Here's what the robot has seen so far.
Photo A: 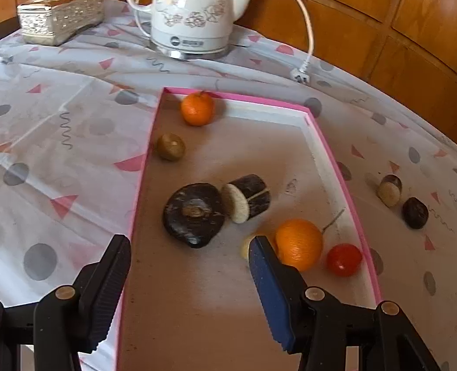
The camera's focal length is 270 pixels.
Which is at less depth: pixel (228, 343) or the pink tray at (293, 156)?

pixel (228, 343)

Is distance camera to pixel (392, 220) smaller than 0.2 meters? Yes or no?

no

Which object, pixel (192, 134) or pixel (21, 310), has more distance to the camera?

pixel (192, 134)

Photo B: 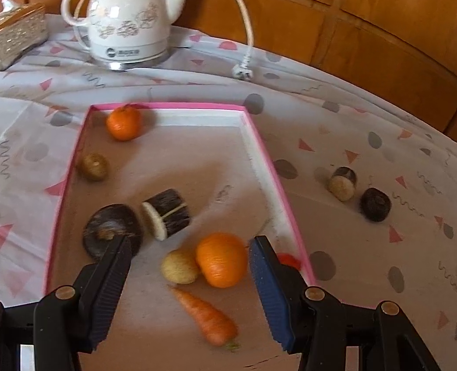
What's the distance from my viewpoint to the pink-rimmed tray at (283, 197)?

approximately 0.235 meters

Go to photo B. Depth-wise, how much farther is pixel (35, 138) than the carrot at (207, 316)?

approximately 0.090 meters

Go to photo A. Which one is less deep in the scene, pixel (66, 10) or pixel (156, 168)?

pixel (156, 168)

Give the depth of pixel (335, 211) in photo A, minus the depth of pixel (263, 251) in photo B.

0.148 meters

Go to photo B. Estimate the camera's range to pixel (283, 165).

approximately 0.310 meters

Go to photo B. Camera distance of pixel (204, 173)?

approximately 0.272 meters

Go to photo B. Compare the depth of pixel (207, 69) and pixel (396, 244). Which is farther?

pixel (207, 69)

